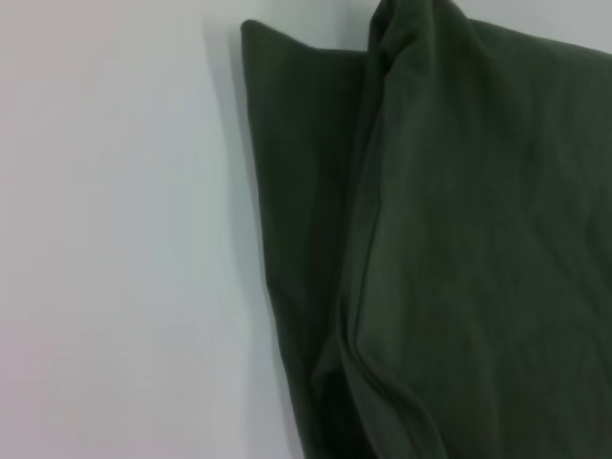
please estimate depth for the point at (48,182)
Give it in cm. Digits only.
19.1
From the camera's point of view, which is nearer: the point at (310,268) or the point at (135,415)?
point at (135,415)
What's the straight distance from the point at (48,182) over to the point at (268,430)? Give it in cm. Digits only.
10.7
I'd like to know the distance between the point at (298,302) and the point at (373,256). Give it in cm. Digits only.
3.1
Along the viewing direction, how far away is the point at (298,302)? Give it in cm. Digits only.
20.2
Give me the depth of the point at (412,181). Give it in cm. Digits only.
21.9
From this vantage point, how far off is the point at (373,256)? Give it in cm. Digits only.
20.5
